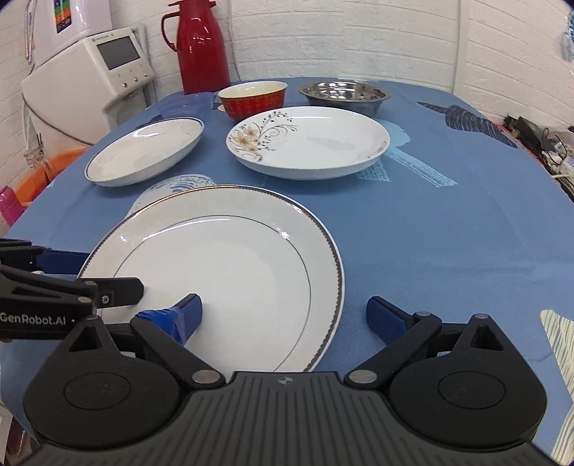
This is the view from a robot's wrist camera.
* **closer to viewer the surface at column 72, row 223 vs the surface at column 215, row 231:** The surface at column 215, row 231
* **distance from camera to the surface at column 329, row 318:** 11.9cm
* **depth at the surface at column 281, row 130:** 33.7cm
* **closest between the surface at column 81, row 275 and the surface at column 190, row 398:** The surface at column 190, row 398
